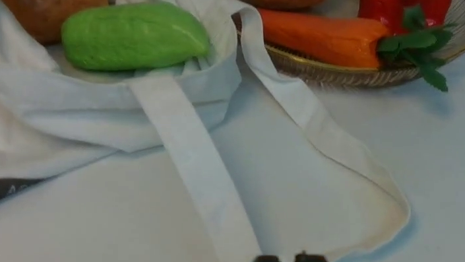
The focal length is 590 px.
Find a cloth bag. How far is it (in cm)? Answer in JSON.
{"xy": [46, 118], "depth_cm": 35.1}
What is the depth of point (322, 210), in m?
0.37
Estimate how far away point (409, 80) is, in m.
0.48
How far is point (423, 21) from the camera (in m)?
0.47
